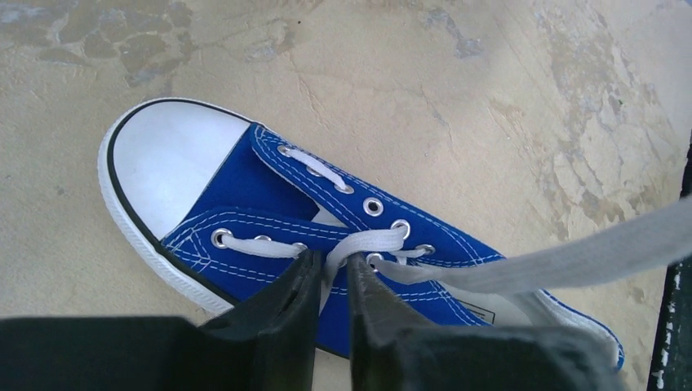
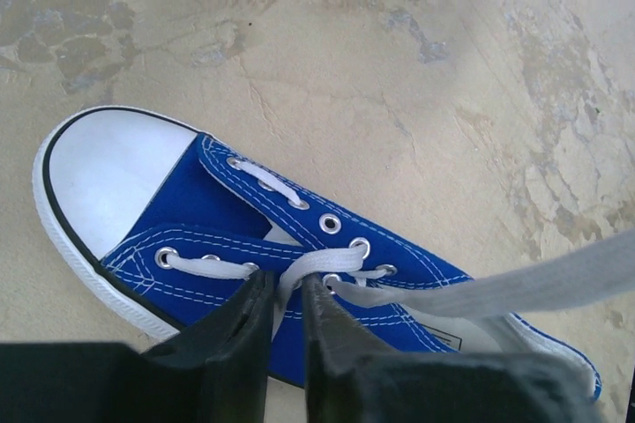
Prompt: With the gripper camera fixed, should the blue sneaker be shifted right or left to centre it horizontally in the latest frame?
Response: right

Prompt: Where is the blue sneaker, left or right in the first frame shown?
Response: left

